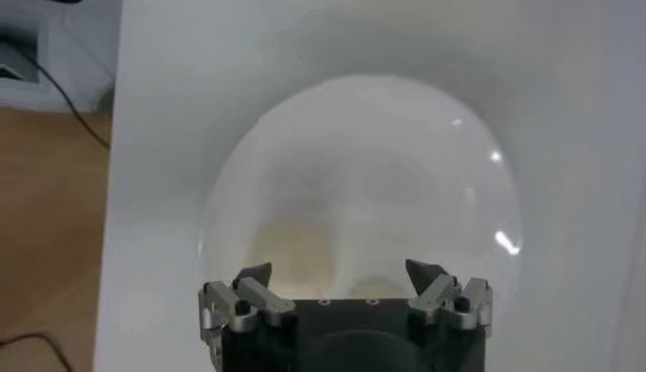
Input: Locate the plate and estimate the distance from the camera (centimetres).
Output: (363, 181), 31.2 cm
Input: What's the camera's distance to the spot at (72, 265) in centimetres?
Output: About 94.5 cm from the camera.
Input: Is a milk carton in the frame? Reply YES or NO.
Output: NO
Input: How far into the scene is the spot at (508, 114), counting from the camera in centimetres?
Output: 34.4 cm.
